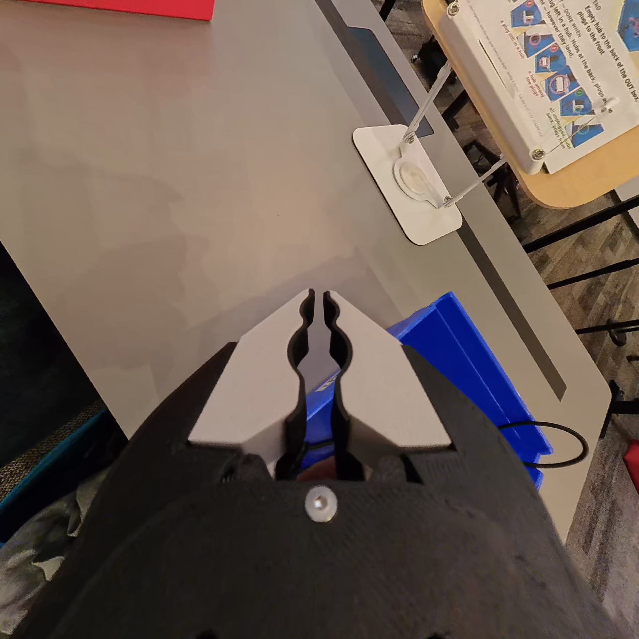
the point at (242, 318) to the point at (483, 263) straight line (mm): 467
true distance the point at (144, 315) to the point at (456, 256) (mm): 487
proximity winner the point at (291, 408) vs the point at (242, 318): point at (291, 408)
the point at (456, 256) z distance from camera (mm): 486
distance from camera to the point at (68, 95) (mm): 275
